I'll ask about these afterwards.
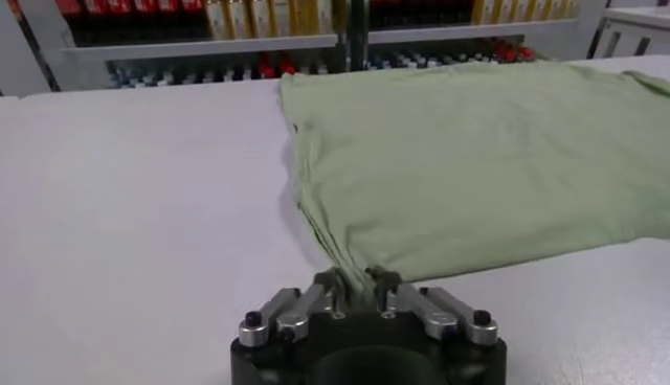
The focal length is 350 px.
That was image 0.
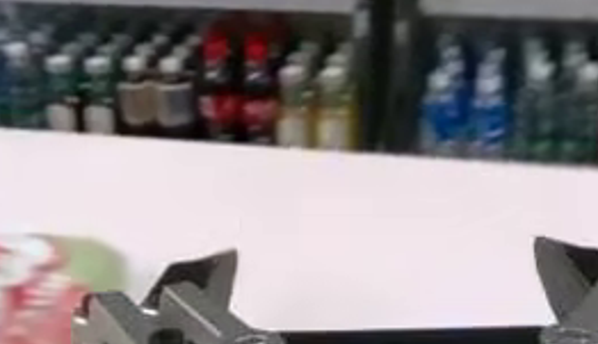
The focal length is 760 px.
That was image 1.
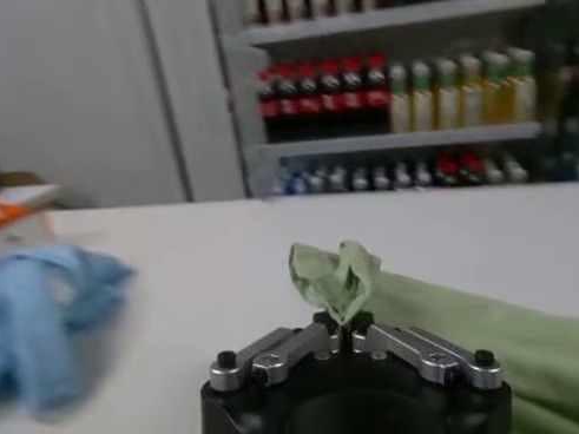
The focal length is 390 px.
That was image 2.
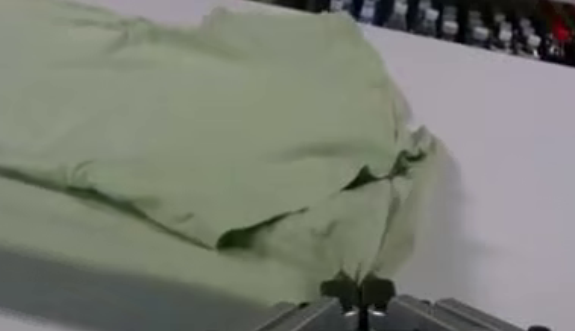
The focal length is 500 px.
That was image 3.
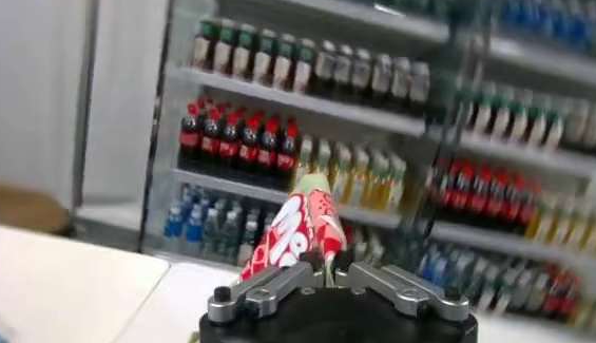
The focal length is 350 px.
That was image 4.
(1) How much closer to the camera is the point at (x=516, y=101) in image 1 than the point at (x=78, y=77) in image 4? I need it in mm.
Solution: 560 millimeters
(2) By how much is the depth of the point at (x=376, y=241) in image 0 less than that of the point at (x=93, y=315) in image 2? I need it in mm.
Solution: 128 millimeters
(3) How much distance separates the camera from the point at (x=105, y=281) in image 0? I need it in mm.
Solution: around 243 millimeters
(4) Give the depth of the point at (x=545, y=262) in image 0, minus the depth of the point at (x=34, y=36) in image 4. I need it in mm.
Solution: -1503 millimeters
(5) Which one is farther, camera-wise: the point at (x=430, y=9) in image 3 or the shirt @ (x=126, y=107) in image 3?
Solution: the point at (x=430, y=9) in image 3
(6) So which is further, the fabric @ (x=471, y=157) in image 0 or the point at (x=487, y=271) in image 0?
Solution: the fabric @ (x=471, y=157) in image 0
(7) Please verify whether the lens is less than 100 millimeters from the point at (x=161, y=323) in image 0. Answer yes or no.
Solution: no
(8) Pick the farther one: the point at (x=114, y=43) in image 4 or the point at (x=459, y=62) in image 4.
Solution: the point at (x=114, y=43) in image 4
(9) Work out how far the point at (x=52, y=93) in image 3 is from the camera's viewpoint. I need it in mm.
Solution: around 378 millimeters
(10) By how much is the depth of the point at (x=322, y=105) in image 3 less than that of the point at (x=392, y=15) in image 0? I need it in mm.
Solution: 869 millimeters
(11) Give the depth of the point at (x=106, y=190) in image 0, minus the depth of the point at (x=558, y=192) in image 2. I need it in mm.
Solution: -159 millimeters
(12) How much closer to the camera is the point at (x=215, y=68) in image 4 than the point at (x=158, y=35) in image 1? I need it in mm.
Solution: 243 millimeters
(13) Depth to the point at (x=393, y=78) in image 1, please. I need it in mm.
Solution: around 1196 millimeters
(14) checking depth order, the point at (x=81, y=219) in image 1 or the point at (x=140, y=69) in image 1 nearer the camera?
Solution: the point at (x=81, y=219) in image 1
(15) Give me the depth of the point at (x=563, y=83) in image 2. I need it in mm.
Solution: around 982 millimeters
